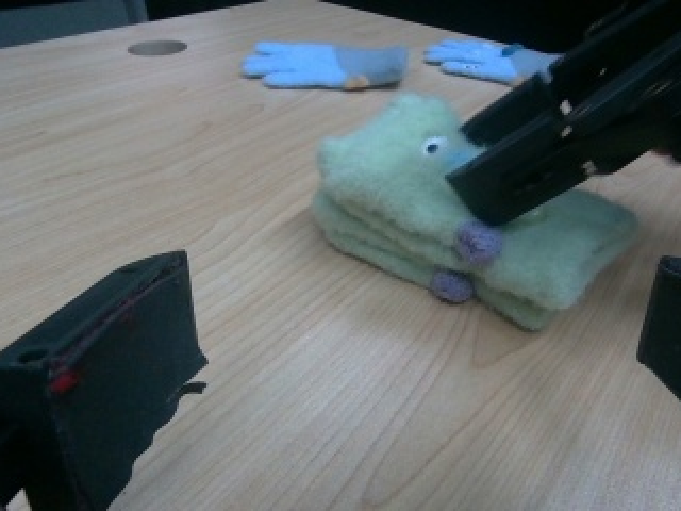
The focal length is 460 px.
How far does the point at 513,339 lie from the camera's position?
0.16 meters

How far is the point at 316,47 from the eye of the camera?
15.12 inches

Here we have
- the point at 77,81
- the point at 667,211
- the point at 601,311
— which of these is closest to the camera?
the point at 601,311

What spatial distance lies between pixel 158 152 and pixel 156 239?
85 mm

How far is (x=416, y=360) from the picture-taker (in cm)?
15.6

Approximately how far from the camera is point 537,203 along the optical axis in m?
0.15

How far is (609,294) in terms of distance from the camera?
17.9 cm

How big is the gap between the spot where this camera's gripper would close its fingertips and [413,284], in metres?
0.07

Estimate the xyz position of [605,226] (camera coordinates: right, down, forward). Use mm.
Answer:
(95, -10, 158)

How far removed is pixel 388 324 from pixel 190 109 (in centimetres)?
22.7

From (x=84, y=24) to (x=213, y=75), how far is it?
1.46 metres

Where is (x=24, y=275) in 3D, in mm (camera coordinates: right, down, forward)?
(-123, 8, 190)

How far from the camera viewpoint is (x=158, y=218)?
220 mm

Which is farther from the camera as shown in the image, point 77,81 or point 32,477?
point 77,81

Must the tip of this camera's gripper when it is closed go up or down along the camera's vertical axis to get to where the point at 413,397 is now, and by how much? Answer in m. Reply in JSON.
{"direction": "down", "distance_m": 0.037}

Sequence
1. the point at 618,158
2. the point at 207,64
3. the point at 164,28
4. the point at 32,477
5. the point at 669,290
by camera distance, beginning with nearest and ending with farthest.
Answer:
the point at 32,477
the point at 669,290
the point at 618,158
the point at 207,64
the point at 164,28

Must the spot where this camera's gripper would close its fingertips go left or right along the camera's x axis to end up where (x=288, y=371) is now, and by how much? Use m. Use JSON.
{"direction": "left", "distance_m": 0.035}

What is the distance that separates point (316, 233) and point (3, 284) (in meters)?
0.12

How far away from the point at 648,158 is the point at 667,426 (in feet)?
0.65

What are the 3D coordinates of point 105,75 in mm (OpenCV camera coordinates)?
(-180, -139, 369)

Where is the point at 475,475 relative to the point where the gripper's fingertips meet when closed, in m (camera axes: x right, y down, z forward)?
(0.019, 0.053, 0.012)

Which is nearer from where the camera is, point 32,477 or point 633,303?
point 32,477

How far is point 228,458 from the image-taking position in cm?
13.1

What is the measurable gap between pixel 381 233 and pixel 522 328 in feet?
0.21

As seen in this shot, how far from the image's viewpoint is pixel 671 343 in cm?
8.2

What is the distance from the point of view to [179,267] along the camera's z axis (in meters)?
0.08

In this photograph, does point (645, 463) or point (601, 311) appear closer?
point (645, 463)
